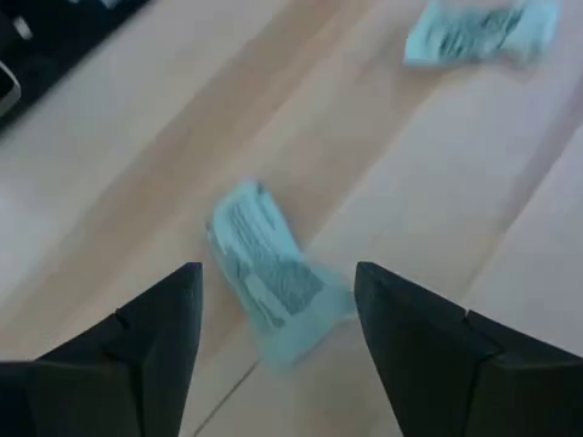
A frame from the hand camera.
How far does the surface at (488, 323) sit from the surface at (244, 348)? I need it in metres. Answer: 0.067
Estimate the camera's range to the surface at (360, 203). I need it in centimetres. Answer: 13.5
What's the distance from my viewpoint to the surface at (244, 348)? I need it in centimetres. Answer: 11.7
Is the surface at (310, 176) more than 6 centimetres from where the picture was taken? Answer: Yes.
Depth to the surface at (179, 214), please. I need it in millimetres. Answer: 139
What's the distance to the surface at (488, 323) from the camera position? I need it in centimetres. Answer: 7.9
